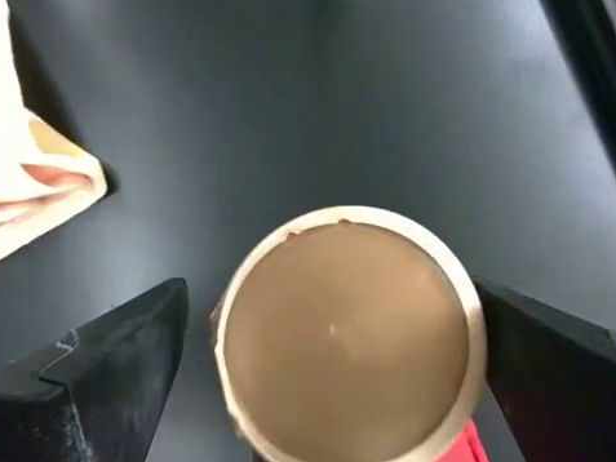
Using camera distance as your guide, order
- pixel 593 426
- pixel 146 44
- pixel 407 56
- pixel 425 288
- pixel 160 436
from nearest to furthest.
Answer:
1. pixel 593 426
2. pixel 425 288
3. pixel 160 436
4. pixel 146 44
5. pixel 407 56

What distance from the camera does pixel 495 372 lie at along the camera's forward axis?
0.095 meters

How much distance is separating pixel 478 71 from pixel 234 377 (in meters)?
0.215

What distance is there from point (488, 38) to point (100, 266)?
0.234 m

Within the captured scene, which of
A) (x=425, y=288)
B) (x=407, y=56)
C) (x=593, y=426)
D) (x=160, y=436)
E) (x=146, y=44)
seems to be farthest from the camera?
(x=407, y=56)

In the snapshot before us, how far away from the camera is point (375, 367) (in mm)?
89

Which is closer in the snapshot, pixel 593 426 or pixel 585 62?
pixel 593 426

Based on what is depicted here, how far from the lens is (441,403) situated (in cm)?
8.9

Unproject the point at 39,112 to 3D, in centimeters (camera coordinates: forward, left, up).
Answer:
(19.2, 12.6, 5.5)

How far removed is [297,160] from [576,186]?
15.1cm

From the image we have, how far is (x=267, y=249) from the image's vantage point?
89mm

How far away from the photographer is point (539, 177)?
0.744 feet

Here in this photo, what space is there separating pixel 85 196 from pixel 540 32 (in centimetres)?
25.5

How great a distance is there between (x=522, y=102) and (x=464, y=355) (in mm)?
190

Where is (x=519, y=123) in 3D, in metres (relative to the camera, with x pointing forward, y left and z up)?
(0.230, -0.114, 0.058)

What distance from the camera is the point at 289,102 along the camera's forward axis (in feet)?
0.694

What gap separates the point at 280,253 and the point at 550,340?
0.053 m

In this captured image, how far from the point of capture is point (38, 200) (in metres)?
0.166

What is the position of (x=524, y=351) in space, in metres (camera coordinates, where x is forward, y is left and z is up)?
(0.085, -0.043, -0.024)

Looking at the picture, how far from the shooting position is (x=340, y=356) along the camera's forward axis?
0.088 metres

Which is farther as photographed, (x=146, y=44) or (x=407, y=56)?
(x=407, y=56)

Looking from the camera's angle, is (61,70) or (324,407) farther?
(61,70)

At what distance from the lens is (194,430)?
18.3 centimetres
